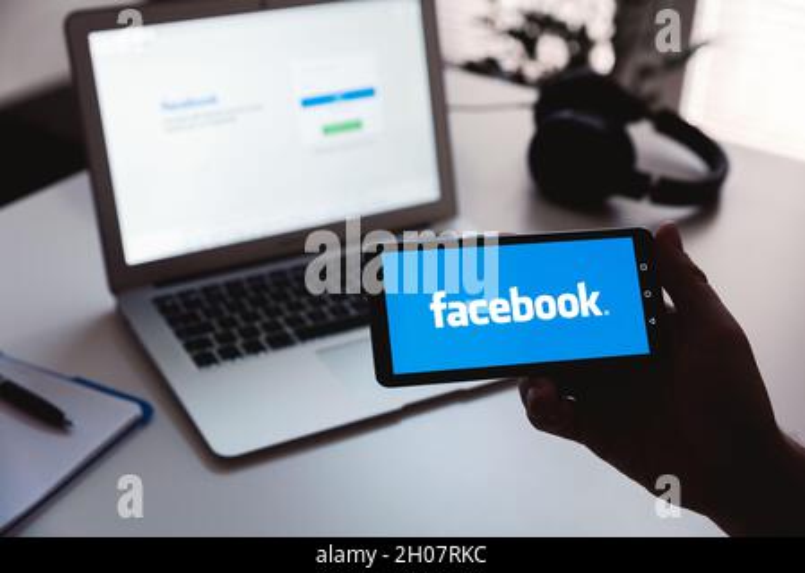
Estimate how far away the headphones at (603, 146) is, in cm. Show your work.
Edges: (527, 157), (728, 159)
Real span ≈ 24.4 cm
Apparent span = √((728 − 527)² + (159 − 157)²) = 201 px
Focal length ≈ 890 px
Distance from the camera = focal length × real span ÷ apparent span = 890 × 24.4 ÷ 201 = 108.0 cm
